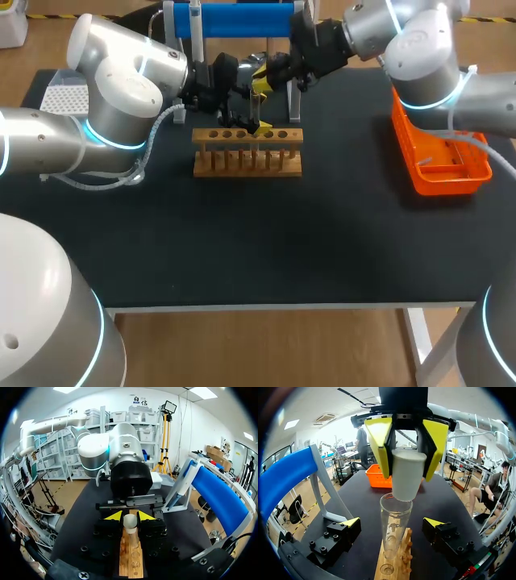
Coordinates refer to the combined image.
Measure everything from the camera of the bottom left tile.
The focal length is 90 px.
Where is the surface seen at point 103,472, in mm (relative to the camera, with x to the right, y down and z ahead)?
(-73, -22, 215)

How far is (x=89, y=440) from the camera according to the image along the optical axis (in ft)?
0.706

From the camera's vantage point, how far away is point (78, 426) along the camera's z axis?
386 millimetres

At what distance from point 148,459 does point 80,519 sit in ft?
5.860

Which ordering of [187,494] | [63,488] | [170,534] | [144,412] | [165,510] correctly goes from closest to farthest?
1. [170,534]
2. [187,494]
3. [165,510]
4. [144,412]
5. [63,488]

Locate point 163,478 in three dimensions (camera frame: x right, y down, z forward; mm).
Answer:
(251, -16, 621)

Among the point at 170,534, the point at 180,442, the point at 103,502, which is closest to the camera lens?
the point at 170,534

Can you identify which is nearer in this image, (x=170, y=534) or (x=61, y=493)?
(x=170, y=534)

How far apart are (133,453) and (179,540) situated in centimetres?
36.0

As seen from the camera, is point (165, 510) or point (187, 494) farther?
point (165, 510)

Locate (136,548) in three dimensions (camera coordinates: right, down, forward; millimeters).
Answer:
(16, 178, 170)

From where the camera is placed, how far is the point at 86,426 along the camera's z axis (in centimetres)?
139.2

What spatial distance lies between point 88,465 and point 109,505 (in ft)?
0.558

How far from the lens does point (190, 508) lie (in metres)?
0.373

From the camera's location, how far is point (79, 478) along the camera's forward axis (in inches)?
79.87

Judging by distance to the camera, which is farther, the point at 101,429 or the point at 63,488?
the point at 63,488

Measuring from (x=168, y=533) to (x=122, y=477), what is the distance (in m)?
0.319

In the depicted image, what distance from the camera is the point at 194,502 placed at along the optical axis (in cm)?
135.7

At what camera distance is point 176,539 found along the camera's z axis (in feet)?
0.799

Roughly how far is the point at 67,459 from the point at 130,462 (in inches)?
93.08

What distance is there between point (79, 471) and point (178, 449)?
2.887 meters

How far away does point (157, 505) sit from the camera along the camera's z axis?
162mm

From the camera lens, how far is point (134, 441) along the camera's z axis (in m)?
0.211
